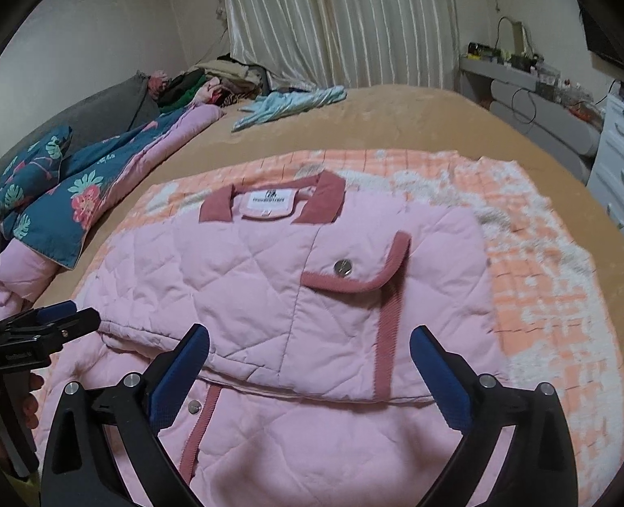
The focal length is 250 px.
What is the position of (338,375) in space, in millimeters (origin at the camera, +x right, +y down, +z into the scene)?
(18, 83, 155)

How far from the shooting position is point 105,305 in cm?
22.7

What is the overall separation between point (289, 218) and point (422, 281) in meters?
0.207

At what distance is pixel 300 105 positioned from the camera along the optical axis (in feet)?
2.826

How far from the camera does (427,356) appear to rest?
90 mm

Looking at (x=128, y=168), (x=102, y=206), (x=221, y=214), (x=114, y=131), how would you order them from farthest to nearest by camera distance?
(x=114, y=131) > (x=128, y=168) > (x=102, y=206) > (x=221, y=214)

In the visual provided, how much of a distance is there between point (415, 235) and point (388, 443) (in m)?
0.184

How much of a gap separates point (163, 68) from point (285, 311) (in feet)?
9.170

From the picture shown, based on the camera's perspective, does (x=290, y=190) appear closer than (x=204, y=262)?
No

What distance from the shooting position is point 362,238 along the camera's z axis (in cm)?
20.3

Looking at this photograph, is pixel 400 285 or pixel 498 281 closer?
pixel 400 285

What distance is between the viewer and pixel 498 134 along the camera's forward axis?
0.528 m

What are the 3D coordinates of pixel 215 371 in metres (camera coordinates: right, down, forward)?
(-0.081, 0.100, 0.182)

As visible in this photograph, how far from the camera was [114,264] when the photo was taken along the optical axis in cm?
28.8

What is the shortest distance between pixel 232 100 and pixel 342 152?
169.2 cm

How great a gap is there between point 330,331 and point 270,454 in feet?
0.351

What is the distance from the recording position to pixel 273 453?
136 millimetres

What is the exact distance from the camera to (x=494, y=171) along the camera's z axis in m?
0.373

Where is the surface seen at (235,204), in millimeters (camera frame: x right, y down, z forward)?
(-123, -80, 384)

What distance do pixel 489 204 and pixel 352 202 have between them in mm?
219

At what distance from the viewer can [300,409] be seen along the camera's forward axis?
16.2cm

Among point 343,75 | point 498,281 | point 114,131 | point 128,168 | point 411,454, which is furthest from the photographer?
point 343,75
